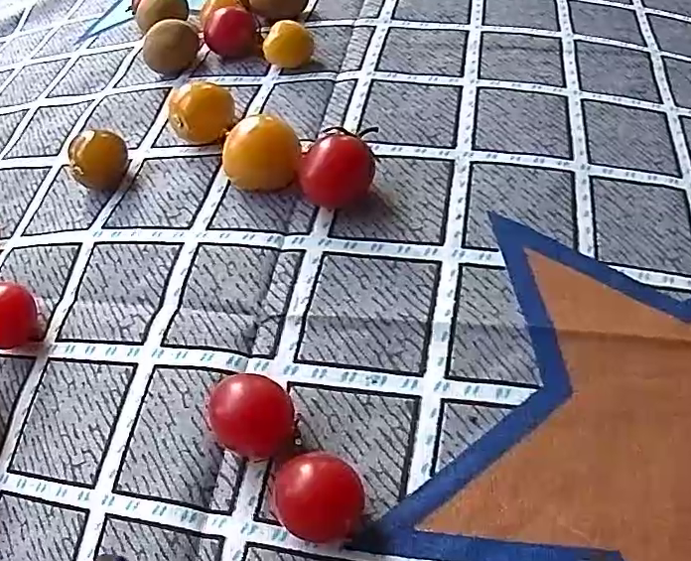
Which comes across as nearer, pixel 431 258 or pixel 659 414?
pixel 659 414

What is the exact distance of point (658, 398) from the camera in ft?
0.45

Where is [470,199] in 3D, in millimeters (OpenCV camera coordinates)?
(38, -26, 185)

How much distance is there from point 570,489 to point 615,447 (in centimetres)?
1.6

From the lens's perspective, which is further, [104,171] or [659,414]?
[104,171]

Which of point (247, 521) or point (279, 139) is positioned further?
point (279, 139)

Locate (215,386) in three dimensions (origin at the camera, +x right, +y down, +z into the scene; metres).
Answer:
(-0.034, 0.027, 0.154)

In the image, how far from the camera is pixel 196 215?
194 millimetres

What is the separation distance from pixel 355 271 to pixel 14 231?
134mm

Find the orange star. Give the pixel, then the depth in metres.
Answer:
(666, 438), 0.132 metres

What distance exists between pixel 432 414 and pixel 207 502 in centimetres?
5.9

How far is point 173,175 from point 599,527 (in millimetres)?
175

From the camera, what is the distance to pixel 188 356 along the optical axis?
6.35 inches

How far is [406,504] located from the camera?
132 millimetres

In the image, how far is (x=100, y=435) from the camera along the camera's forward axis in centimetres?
15.1

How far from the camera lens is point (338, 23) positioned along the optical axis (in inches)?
10.14

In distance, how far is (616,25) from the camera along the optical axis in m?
0.24

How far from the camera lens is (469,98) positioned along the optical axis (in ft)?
0.71
